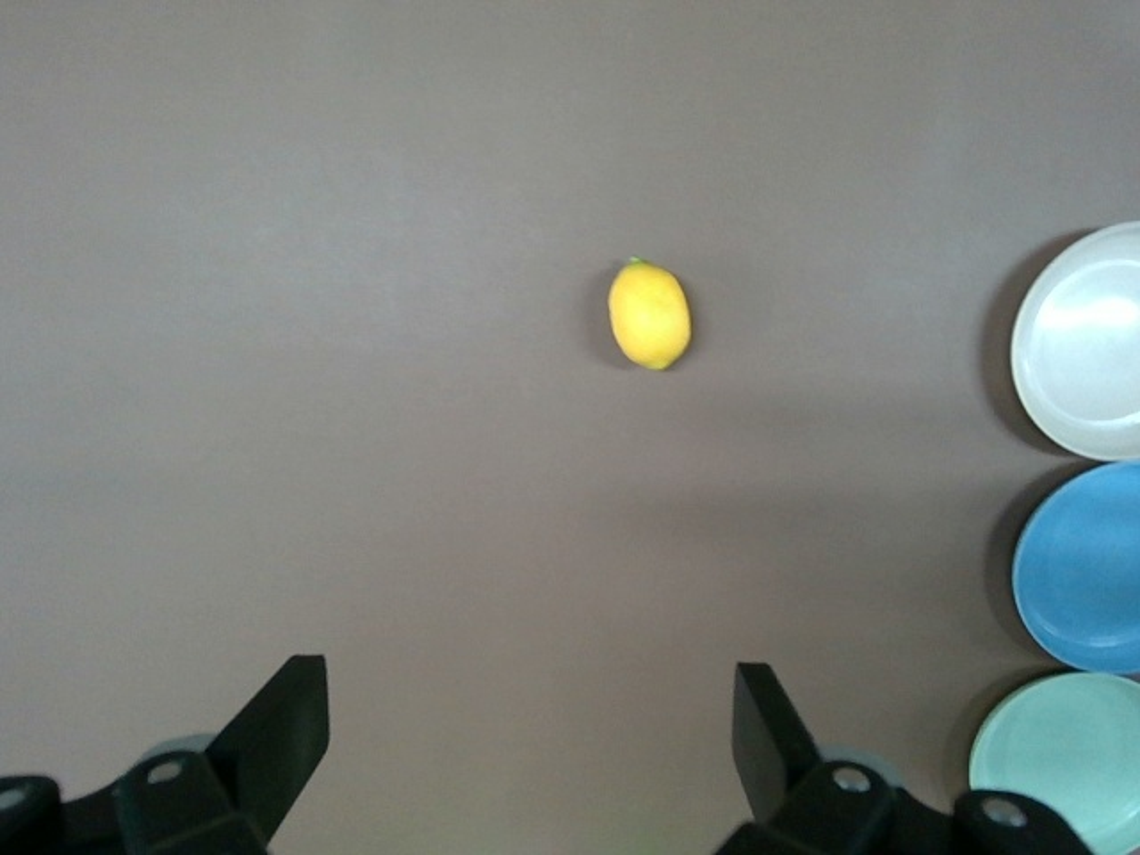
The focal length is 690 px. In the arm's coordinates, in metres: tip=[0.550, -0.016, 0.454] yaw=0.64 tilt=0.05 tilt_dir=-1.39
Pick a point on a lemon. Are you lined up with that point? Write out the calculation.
Lemon: at (651, 321)
Where the gripper would land: (574, 438)
Gap right in the picture ≈ 0.065 m
Gap up in the picture ≈ 0.100 m
Picture right, in the arm's axes = (cos(yaw), sin(yaw)) = (cos(0.64), sin(0.64)) = (0.802, 0.597)
Picture up, in the arm's axes = (-sin(yaw), cos(yaw)) = (-0.597, 0.802)
Move = gap right × picture right + gap up × picture up = 0.065 × (0.802, 0.597) + 0.100 × (-0.597, 0.802) = (-0.008, 0.119) m
Goal = tip + move = (0.550, -0.016) + (-0.008, 0.119) = (0.542, 0.103) m
Distance to move = √((-0.008)² + 0.119²) = 0.119 m
Lined up (within 0.02 m)? 0.119 ≥ 0.02, so no
